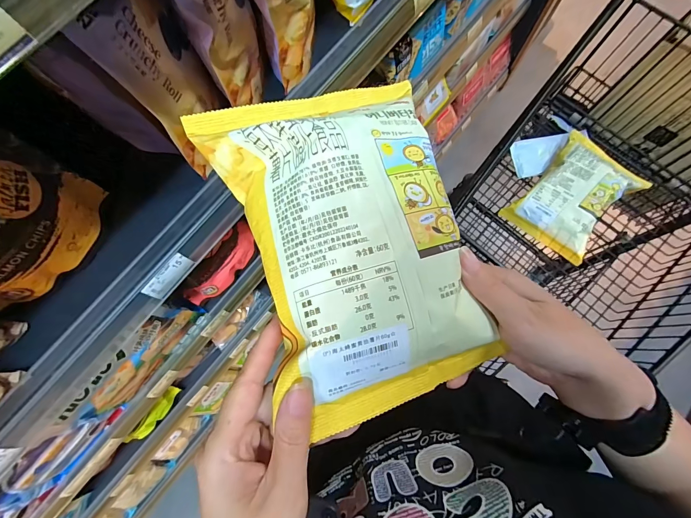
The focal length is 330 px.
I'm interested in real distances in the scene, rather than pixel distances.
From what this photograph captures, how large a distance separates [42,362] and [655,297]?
942 mm

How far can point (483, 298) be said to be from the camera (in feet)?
0.725

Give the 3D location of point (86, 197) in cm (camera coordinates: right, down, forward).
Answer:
(-30.9, -7.3, 39.7)

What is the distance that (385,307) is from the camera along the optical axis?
0.617ft

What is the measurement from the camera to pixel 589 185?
2.070 feet

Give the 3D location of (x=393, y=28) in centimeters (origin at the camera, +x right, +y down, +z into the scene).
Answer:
(7.5, -36.1, 51.9)

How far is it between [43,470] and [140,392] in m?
0.168

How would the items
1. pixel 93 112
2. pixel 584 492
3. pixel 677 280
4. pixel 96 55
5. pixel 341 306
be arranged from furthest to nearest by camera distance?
1. pixel 677 280
2. pixel 93 112
3. pixel 96 55
4. pixel 584 492
5. pixel 341 306

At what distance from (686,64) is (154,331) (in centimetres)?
103.0

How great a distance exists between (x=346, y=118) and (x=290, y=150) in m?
0.042

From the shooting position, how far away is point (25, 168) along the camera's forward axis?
32.5 centimetres

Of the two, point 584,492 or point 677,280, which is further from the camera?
point 677,280

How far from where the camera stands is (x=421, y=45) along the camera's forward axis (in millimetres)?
706

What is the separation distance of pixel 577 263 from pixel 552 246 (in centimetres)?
5.6

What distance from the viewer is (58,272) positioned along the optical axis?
39.4 cm

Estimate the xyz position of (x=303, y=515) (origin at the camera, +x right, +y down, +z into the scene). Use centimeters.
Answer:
(-2.3, 13.7, 17.7)

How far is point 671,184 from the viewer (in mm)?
703

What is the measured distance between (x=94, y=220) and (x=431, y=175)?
1.347ft

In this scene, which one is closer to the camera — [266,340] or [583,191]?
[266,340]

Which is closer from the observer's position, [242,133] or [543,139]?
[242,133]

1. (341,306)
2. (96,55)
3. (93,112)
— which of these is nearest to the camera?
(341,306)

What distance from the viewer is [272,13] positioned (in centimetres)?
36.1

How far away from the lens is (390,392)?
0.211 meters
